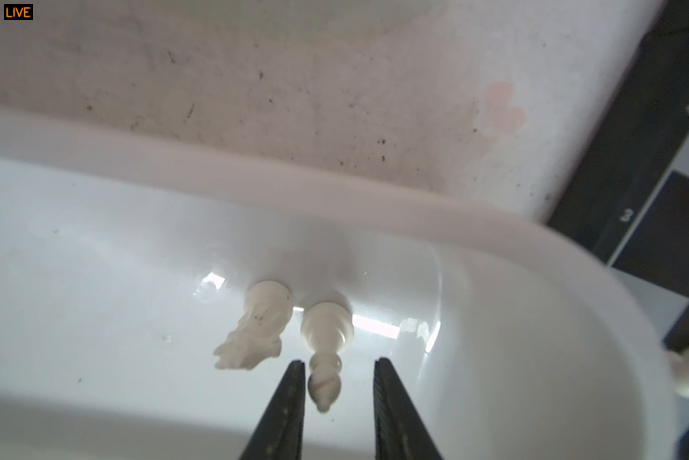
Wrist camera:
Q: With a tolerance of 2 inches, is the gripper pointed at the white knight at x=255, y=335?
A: Yep.
